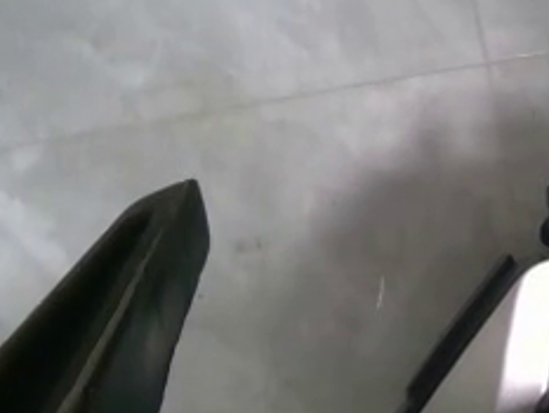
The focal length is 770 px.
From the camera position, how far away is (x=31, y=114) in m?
0.78

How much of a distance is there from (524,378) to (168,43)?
1.542 feet

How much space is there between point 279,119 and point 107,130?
16.0 cm

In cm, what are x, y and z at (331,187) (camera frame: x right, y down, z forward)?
(5.6, -1.8, 74.6)

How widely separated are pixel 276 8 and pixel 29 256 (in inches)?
12.90

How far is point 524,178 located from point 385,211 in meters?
0.14

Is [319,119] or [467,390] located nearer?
[467,390]

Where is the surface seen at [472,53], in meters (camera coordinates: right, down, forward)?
(0.193, -0.150, 0.735)

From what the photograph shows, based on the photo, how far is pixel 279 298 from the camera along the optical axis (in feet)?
2.46

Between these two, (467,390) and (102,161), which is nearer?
(467,390)

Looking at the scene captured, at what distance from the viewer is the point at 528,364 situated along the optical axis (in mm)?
477

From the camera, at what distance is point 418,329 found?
732 millimetres

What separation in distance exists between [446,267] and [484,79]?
188 millimetres

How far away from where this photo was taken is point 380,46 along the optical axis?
746mm

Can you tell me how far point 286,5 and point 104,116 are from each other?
20.0 centimetres

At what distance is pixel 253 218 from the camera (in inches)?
29.65

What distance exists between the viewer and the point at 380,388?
73.5cm

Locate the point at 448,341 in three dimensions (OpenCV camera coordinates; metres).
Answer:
(0.120, 0.093, 0.516)

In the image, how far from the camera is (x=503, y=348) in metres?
0.48

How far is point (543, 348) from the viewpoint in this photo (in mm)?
477
